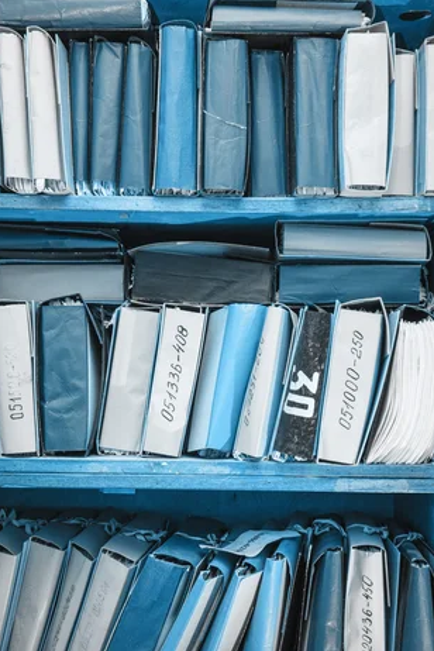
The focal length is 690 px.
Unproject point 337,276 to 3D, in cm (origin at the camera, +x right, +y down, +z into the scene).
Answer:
(22, -9, 126)

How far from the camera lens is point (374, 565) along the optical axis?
3.87 ft

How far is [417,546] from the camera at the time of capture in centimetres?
130

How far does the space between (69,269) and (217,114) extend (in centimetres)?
41

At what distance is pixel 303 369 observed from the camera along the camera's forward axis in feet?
3.74

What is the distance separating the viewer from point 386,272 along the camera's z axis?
1.26 meters

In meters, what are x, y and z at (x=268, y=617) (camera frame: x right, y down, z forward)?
(0.09, 0.49, 1.16)

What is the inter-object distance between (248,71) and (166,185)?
0.25 m

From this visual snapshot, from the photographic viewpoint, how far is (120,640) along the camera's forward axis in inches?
46.0

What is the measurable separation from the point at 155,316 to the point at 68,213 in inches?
9.6

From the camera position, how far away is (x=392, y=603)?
118cm

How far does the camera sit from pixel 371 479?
117 centimetres

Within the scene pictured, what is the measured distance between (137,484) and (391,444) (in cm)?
43

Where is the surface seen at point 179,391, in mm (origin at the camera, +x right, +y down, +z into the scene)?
(-63, 111, 1171)

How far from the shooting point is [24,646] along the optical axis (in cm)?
122

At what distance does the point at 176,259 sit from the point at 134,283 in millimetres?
90

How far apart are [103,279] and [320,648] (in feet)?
2.49

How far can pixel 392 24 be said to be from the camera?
132 centimetres
